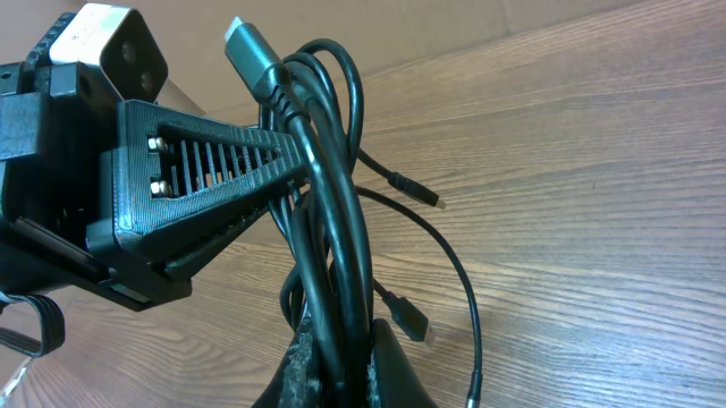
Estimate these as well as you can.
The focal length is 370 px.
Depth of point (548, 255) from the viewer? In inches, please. About 14.0in
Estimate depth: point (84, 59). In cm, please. About 15.6cm
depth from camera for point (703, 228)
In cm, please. About 30.4cm
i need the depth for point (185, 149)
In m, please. About 0.153m
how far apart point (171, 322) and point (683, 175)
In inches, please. About 27.1in
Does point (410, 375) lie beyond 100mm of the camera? Nope
